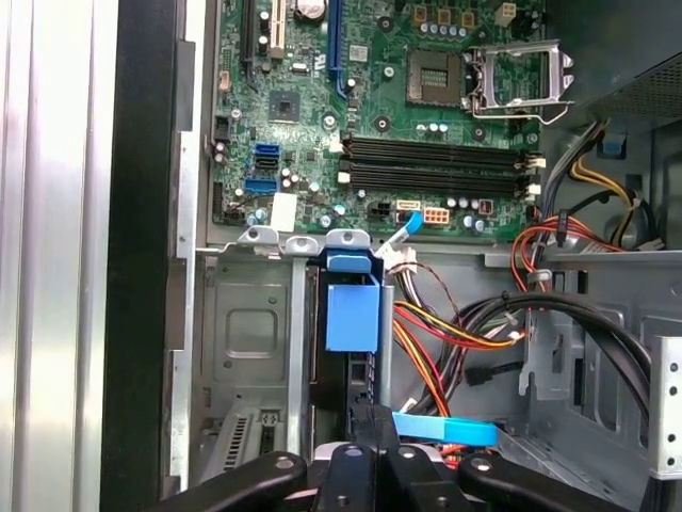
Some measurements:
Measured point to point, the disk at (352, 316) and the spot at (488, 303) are 6.2 inches apart.
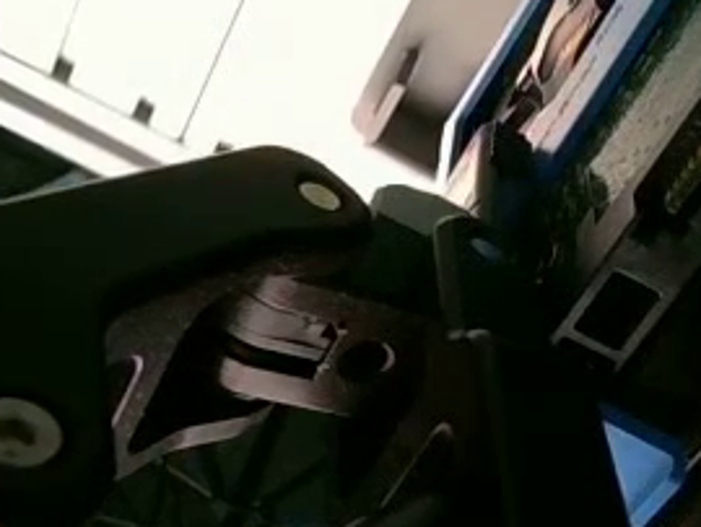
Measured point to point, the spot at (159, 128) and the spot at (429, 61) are 5.3 inches apart.
